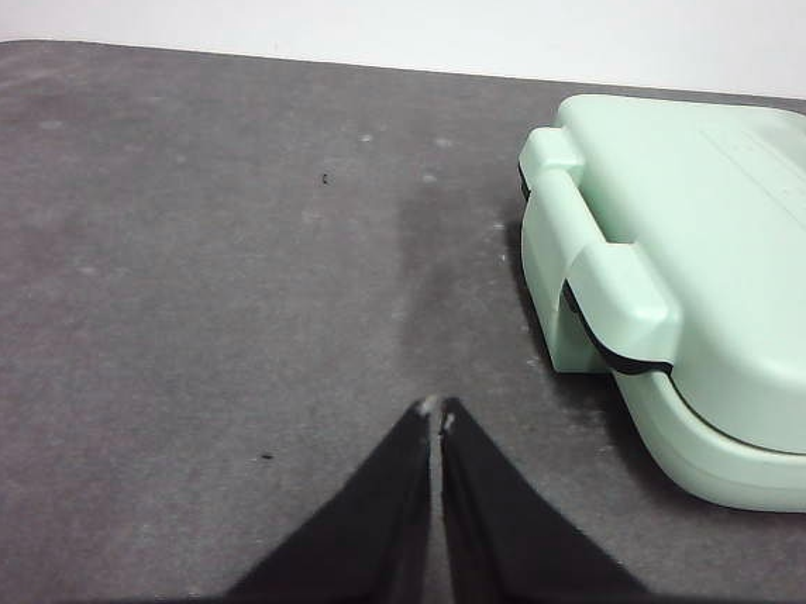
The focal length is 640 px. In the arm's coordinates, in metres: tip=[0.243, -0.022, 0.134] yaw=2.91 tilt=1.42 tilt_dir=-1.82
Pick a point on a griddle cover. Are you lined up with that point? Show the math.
Griddle cover: at (736, 252)
Where the gripper would land if it went straight down: below the image
Gap right in the image ≈ 0.113 m
Gap up in the image ≈ 0.120 m
Image right, in the arm's axes = (cos(yaw), sin(yaw)) = (cos(2.91), sin(2.91)) = (-0.973, 0.230)
Image up, in the arm's axes = (-sin(yaw), cos(yaw)) = (-0.230, -0.973)
Move = gap right · image right + gap up · image up = 0.113 · (-0.973, 0.230) + 0.120 · (-0.230, -0.973) = (-0.138, -0.091) m
New position = tip + move = (0.243, -0.022) + (-0.138, -0.091) = (0.105, -0.113) m
Distance to move = √((-0.138)² + (-0.091)²) = 0.165 m
Lined up (within 0.02 m)? 0.165 ≥ 0.02, so no
